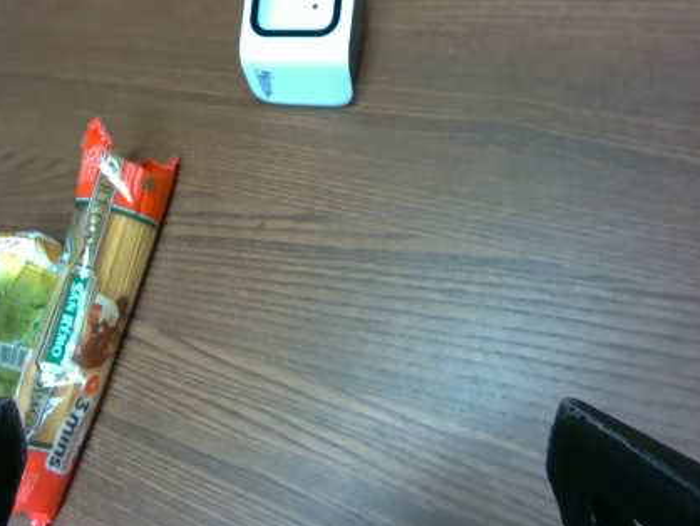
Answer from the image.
Query: Looking from the camera, on which side of the barcode label at 7,355 would you find the packet at 123,188, left or right?
(A) right (B) left
Result: (A)
Query: Suppose the picture is reflected across a vertical line. Would the barcode label at 7,355 then sit to the left or right of the packet at 123,188?
(A) left (B) right
Result: (B)
